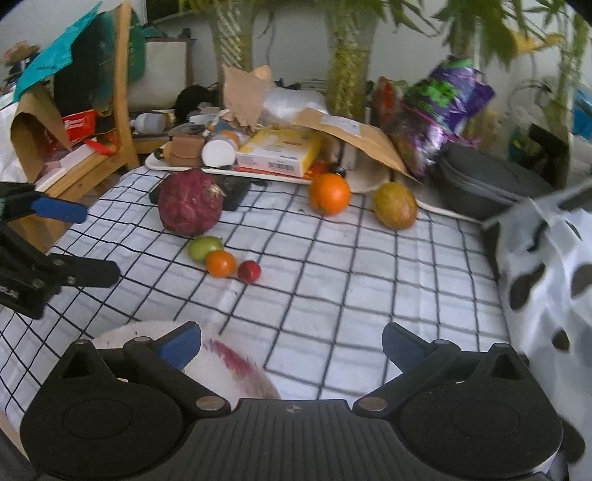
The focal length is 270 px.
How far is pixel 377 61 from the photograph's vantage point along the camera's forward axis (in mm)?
748

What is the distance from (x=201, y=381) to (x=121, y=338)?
0.076 meters

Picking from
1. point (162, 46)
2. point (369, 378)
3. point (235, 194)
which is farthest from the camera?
point (162, 46)

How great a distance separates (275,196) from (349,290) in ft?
0.590

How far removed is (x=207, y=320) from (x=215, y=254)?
0.067 metres

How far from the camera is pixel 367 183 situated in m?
0.387

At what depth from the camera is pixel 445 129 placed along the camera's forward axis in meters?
0.331

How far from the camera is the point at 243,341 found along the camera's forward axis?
0.737 ft

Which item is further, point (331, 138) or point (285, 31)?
point (285, 31)

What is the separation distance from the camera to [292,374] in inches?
8.04

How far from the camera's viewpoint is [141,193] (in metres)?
0.394

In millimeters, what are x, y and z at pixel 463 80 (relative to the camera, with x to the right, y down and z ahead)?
(248, -258, 283)

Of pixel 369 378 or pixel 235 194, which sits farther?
pixel 235 194

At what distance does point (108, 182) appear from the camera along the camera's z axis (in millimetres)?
794

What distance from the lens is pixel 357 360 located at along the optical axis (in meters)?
0.210

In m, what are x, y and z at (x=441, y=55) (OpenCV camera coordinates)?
(0.509, -0.690, 0.651)

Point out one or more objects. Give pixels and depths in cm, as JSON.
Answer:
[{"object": "small green fruit", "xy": [204, 248], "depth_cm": 27.6}, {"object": "wooden chair", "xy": [122, 96], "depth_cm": 64.0}, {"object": "small orange fruit", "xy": [221, 263], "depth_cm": 26.5}, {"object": "dark red dragon fruit", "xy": [191, 207], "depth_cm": 27.7}, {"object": "small red fruit", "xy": [249, 271], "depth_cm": 26.0}, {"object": "yellow-green mango", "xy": [394, 205], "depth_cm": 29.8}]

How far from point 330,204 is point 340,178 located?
3.4 cm
